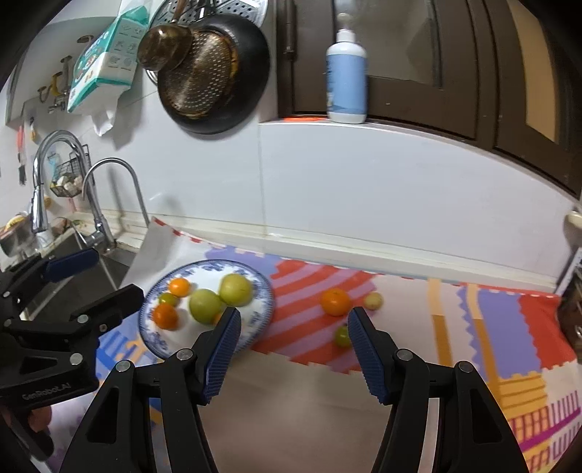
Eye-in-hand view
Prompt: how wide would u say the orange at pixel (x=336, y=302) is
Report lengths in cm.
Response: About 4cm.

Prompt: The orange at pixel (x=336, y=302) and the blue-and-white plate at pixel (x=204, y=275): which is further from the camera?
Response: The blue-and-white plate sits farther back.

